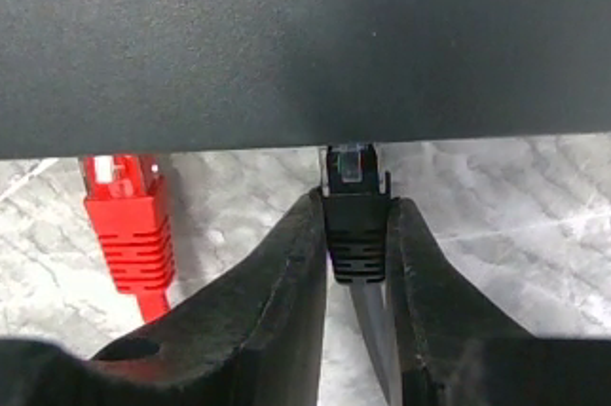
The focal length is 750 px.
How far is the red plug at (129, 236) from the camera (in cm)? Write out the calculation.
Real span ~ 1.3 cm
Opposite edges: (97, 240), (169, 233)
Apparent span = sqrt((169 - 97)**2 + (240 - 233)**2) = 72 px
Depth = focal length * real span / apparent span = 750 * 1.3 / 72 = 13.5 cm
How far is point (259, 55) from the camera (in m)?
0.115
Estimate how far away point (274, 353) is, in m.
0.078
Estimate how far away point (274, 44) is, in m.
0.115
